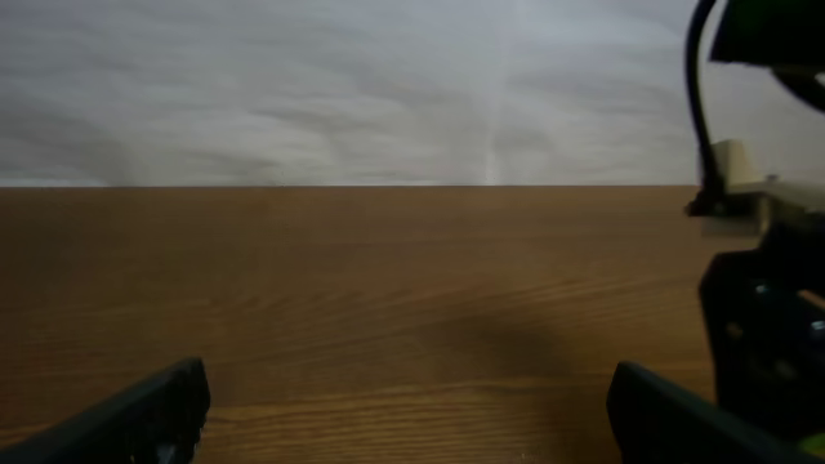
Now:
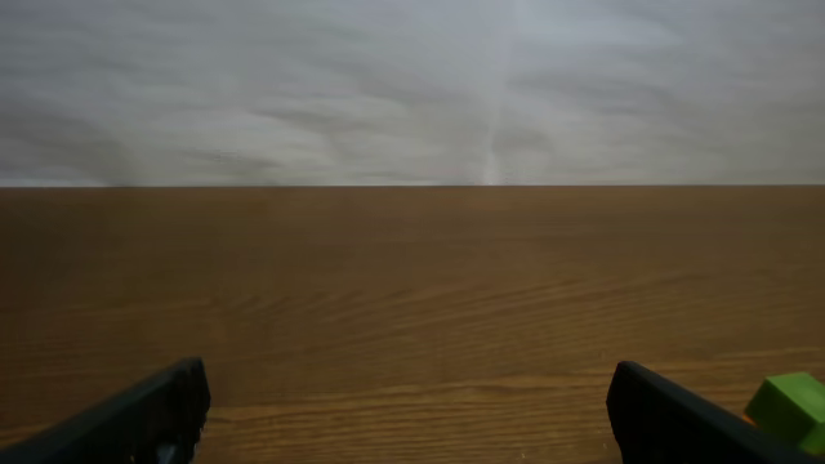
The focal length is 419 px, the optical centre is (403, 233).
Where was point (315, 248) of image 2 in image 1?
[314, 248]
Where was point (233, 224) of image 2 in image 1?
[233, 225]
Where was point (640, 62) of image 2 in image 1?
[639, 63]
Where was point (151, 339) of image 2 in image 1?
[151, 340]
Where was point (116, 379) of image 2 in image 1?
[116, 379]
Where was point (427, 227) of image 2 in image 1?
[426, 227]
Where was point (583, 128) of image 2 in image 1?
[582, 128]
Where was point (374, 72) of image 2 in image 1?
[373, 73]
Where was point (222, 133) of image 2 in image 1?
[221, 133]
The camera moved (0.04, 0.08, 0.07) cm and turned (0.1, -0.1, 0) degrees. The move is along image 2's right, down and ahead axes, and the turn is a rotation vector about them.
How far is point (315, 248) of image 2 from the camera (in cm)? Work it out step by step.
In image 1: (314, 248)
Lens distortion: small
Corrected for the turn = (314, 248) rotated by (-0.1, 0.1, 0) degrees = (315, 249)
Shift in y = 249 - 248 = 1 px, too small to triangulate
Depth ≈ 48.3 cm
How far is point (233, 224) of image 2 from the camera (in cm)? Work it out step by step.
In image 1: (233, 225)
Lens distortion: small
Corrected for the turn = (233, 225) rotated by (-0.1, 0.1, 0) degrees = (234, 226)
Shift in y = 226 - 224 = 2 px, too small to triangulate
Depth ≈ 51.6 cm
